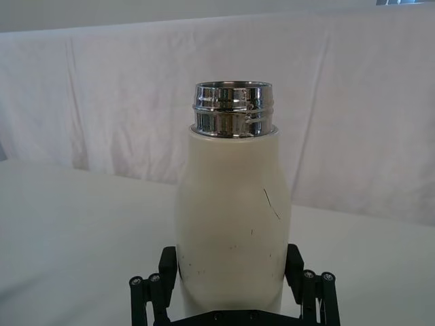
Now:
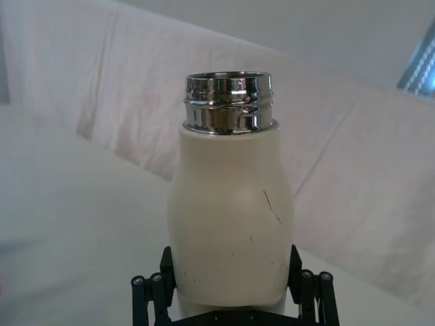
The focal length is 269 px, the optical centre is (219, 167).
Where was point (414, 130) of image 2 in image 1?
[405, 43]
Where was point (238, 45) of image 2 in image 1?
[194, 24]
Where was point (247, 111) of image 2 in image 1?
moved
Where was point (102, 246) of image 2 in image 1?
[109, 265]
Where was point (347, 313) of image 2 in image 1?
[392, 261]
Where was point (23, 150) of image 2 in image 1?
[20, 197]
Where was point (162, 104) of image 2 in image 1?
[142, 111]
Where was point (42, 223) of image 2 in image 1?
[45, 258]
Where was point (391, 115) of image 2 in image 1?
[374, 37]
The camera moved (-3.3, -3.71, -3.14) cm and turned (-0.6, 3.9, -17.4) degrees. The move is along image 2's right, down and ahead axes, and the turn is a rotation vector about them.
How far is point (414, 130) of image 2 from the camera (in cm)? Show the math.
Same point in image 1: (405, 43)
Lens distortion: small
Without the rotation = (405, 43) rotated by (0.6, -3.9, 17.4) degrees = (407, 102)
Parallax in y = 102 - 130 = -28 px
Pixels from centre = 102 - 167 = -65 px
Depth = (focal length · move down - pixels from centre · move ahead) / parallax = (269 · (-3.71) - (-65) · (-3.14)) / (-28) = (-997.99 - 204.1) / (-28) = -1202.09 / (-28) = 42.9 cm
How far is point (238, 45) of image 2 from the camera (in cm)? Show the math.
Same point in image 1: (194, 24)
Lens distortion: small
Without the rotation = (194, 24) rotated by (0.6, -3.9, 17.4) degrees = (220, 16)
Parallax in y = 16 - 45 = -29 px
Pixels from centre = 16 - 167 = -151 px
Depth = (focal length · move down - pixels from centre · move ahead) / parallax = (269 · (-3.71) - (-151) · (-3.14)) / (-29) = (-997.99 - 474.14) / (-29) = -1472.13 / (-29) = 50.8 cm
